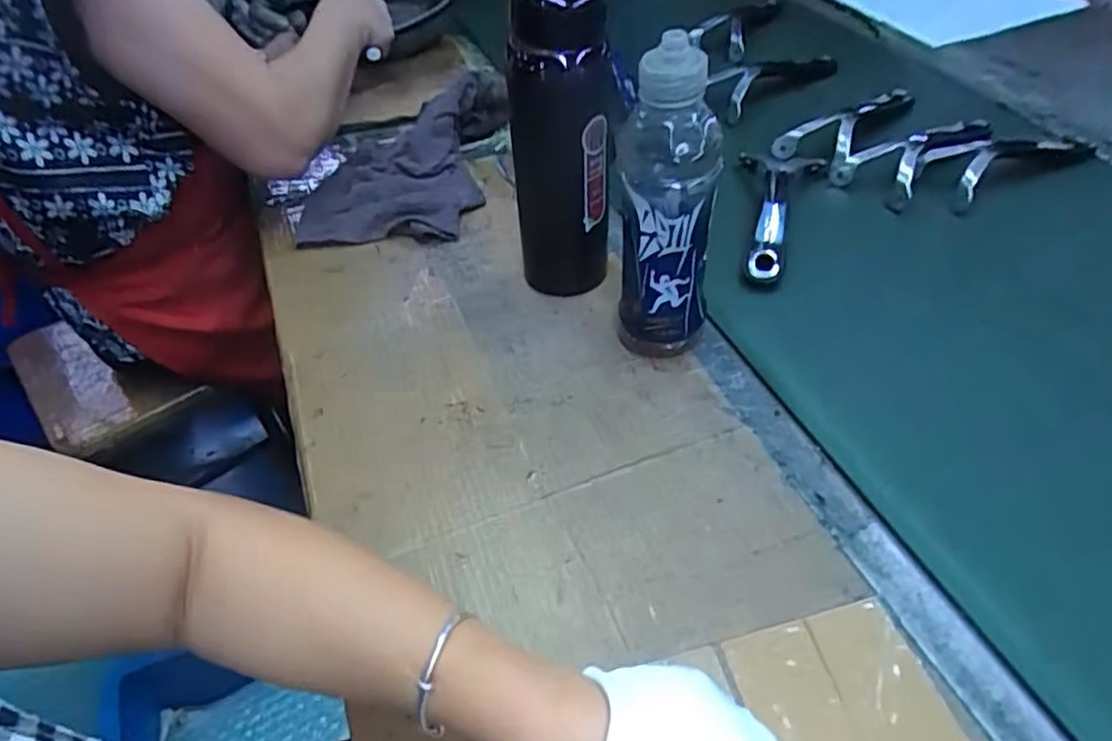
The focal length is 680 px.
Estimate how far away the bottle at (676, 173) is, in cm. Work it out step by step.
Opposite edges: (669, 29), (669, 356)
Real size ≈ 23.2 cm
Size in the image = 356 - 29 = 327 px
Distance = focal length × real size / size in the image = 680 × 23.2 / 327 = 48.2 cm
